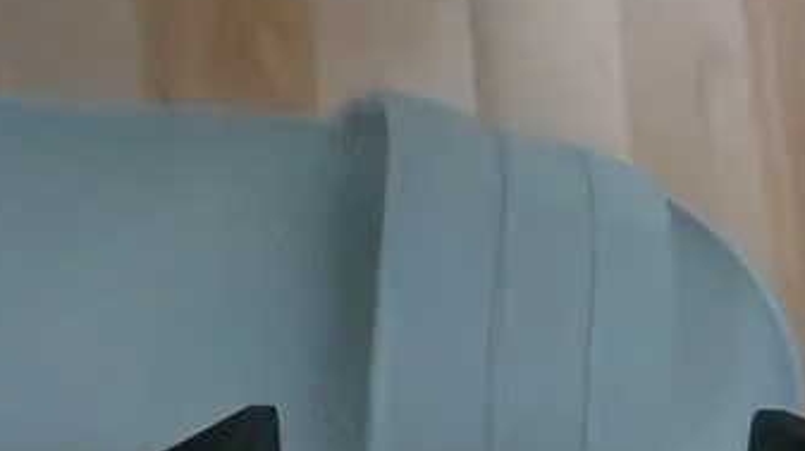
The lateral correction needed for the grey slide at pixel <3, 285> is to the left.
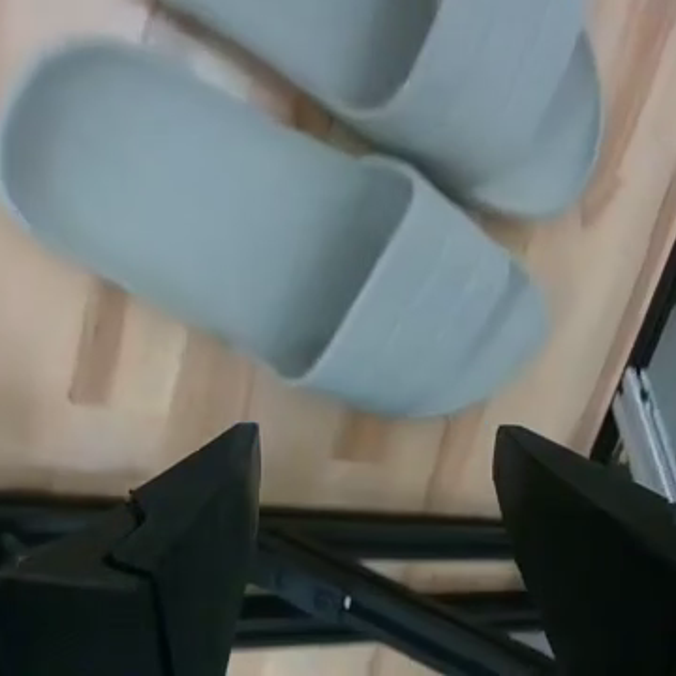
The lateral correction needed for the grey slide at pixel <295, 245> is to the left.
